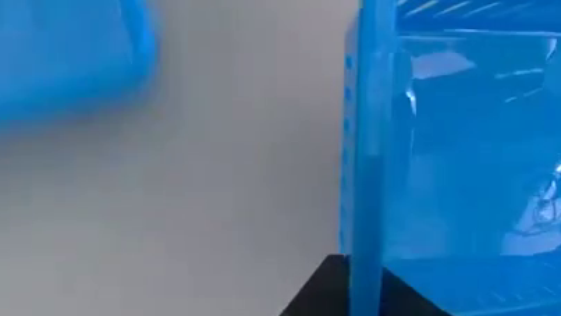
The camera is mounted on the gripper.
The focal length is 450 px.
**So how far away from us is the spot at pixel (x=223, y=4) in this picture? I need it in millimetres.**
~181 millimetres.

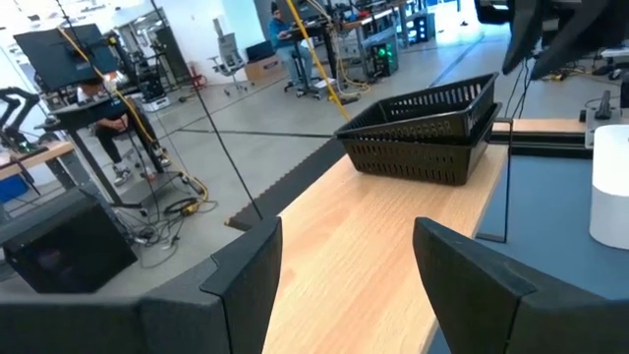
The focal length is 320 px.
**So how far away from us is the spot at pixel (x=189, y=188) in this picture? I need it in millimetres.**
~2922 millimetres.

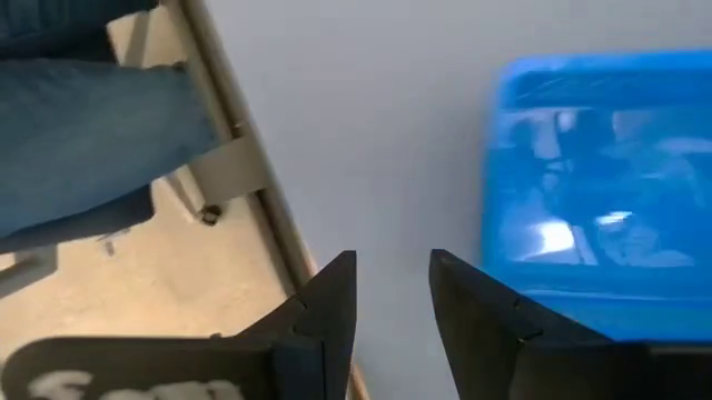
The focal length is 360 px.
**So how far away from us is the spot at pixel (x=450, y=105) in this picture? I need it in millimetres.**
~153 millimetres.

